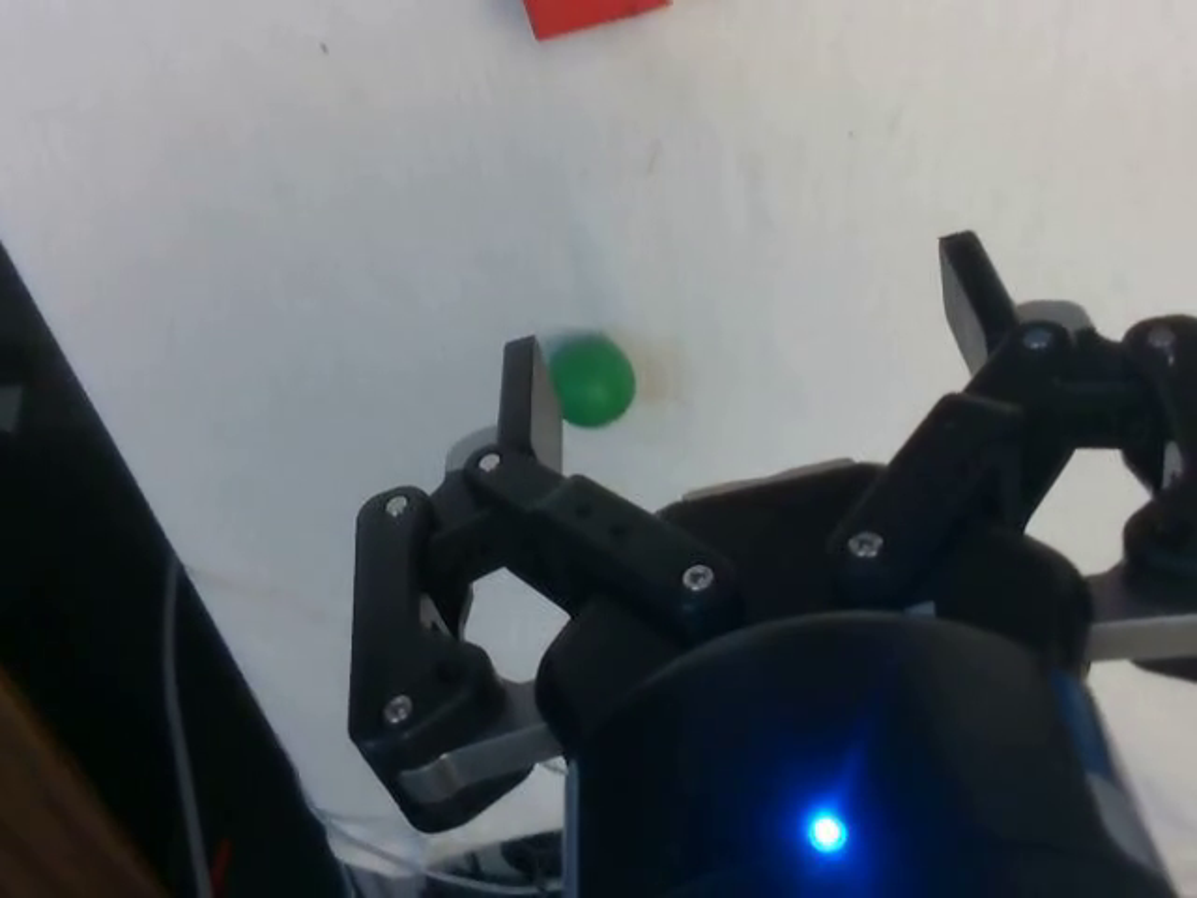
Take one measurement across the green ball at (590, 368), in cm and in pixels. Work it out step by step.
Real span ≈ 4.2 cm
Edges: (582, 338), (607, 424)
Apparent span = √((607 − 582)² + (424 − 338)²) = 90 px
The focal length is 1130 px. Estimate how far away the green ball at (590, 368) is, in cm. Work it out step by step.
Distance from the camera = focal length × real span ÷ apparent span = 1130 × 4.2 ÷ 90 = 52.7 cm
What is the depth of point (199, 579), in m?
0.683
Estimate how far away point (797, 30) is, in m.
0.442
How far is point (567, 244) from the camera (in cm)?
51.2
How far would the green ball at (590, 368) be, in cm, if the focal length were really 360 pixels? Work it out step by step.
Distance from the camera = focal length × real span ÷ apparent span = 360 × 4.2 ÷ 90 = 16.8 cm
